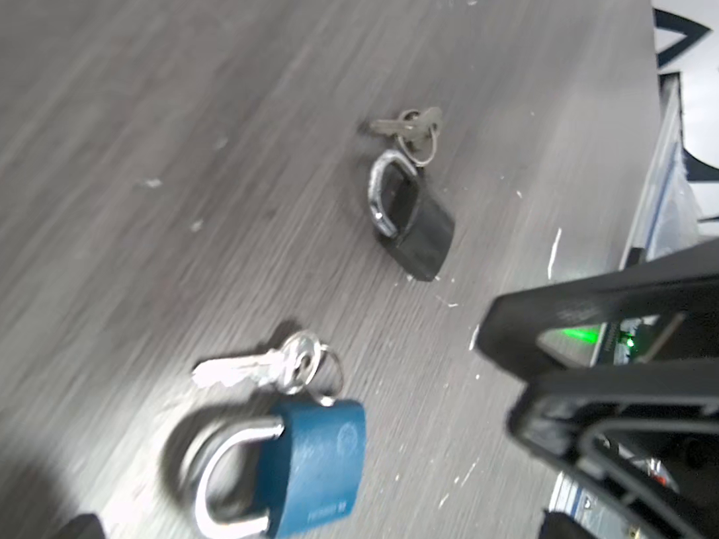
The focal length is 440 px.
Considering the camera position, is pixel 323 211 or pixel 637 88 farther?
pixel 637 88

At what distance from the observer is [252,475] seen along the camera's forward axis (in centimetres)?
13.2

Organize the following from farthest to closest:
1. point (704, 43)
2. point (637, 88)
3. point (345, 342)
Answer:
point (704, 43) → point (637, 88) → point (345, 342)

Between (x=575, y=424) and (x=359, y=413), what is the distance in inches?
2.87

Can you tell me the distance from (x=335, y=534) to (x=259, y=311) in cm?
9.3

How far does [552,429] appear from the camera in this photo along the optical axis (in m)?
0.094

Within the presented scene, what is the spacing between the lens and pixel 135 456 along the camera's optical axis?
102 mm

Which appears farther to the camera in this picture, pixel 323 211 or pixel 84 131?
pixel 323 211

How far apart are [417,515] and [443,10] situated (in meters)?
0.208

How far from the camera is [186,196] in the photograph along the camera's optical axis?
0.108m

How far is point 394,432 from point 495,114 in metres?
0.150

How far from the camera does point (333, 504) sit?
0.460ft

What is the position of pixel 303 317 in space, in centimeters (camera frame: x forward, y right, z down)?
(14.2, -1.9, 1.5)

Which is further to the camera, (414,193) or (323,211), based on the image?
(414,193)

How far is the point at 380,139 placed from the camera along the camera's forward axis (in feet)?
0.539

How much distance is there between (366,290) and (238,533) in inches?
3.38

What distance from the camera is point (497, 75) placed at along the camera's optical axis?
0.228 meters

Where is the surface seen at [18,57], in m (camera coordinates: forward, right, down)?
(0.080, -0.065, -0.037)

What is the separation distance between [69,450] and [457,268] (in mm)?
171

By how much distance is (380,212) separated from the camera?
15.6 centimetres

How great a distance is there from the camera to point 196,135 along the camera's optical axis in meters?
0.109

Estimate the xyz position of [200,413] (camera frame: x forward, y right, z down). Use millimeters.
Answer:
(116, -44, 37)

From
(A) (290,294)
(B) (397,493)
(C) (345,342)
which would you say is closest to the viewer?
(A) (290,294)
